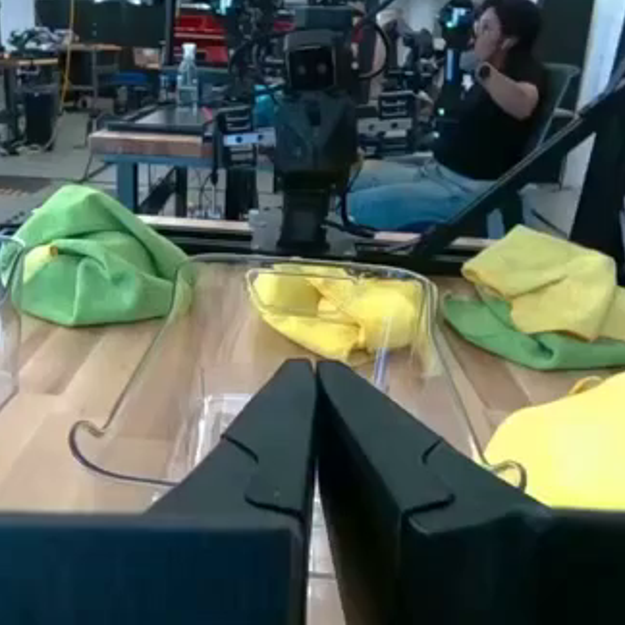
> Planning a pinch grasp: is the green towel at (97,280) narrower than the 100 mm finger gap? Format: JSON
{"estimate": false}
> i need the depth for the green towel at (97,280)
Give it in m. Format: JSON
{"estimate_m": 0.565}
